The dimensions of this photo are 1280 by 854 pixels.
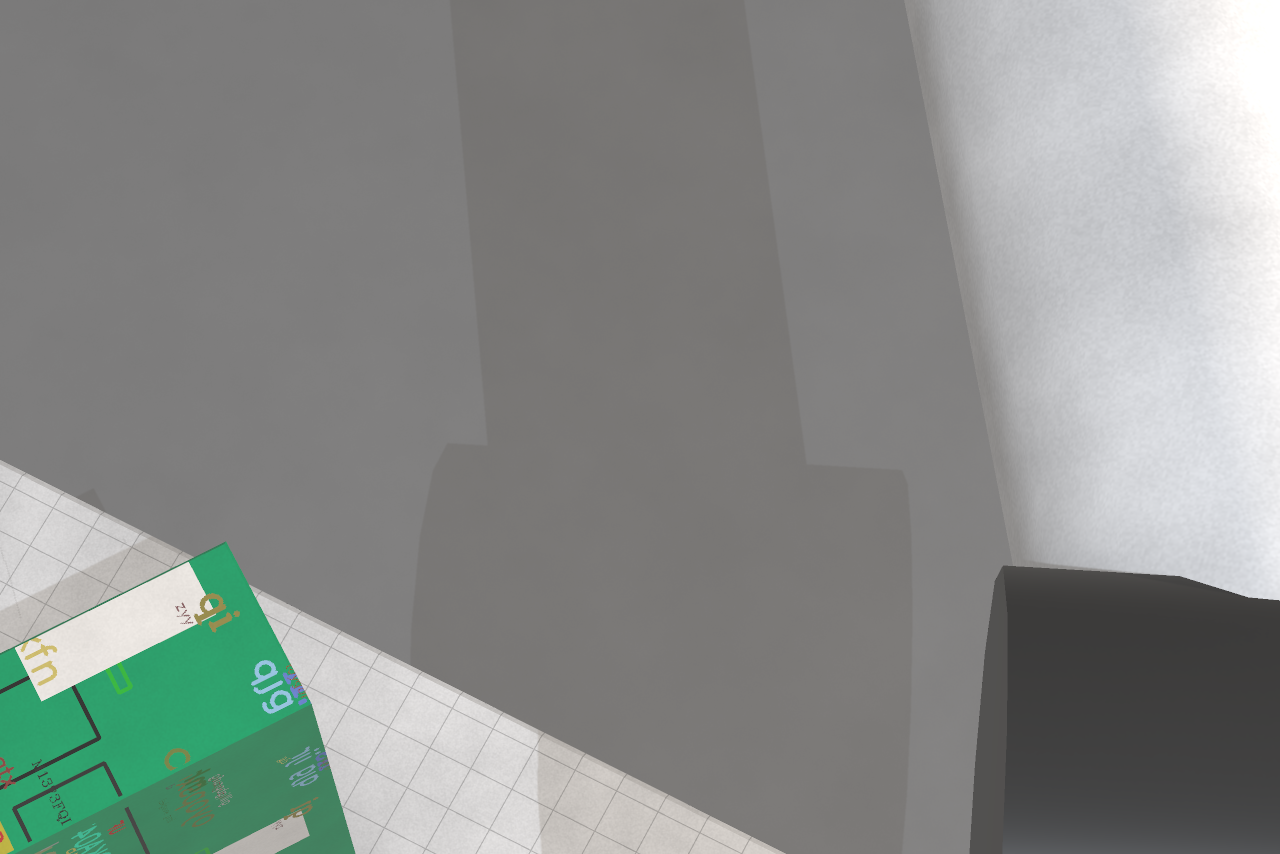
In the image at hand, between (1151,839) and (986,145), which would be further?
(986,145)

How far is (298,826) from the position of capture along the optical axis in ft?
3.871

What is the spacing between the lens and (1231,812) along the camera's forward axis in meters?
0.582

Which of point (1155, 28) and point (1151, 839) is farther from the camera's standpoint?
point (1155, 28)

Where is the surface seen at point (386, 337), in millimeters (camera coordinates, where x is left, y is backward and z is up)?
(127, -2023, 45)

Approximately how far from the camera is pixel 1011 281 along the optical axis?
26.58 inches

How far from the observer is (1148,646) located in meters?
0.600

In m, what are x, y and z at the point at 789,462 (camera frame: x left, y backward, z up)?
(-0.074, -1.995, -0.018)

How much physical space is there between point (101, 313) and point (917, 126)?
0.424 metres

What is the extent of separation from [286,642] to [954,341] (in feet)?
2.535

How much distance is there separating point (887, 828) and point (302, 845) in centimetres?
76.2

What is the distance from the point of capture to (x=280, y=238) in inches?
80.46

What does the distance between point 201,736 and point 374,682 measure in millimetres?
210

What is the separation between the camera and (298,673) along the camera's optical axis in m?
1.299

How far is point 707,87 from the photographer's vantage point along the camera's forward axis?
2072 mm

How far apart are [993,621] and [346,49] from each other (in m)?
1.471

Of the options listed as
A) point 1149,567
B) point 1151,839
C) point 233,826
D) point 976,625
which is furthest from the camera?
point 976,625

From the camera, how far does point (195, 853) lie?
45.45 inches

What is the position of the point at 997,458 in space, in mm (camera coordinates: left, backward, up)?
(-60, -676, -5)

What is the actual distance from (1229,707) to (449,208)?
4.846ft

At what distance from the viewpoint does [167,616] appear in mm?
1102

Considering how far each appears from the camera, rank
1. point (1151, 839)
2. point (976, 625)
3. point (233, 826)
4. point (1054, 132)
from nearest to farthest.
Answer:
point (1151, 839) → point (1054, 132) → point (233, 826) → point (976, 625)

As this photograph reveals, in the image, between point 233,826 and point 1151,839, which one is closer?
point 1151,839
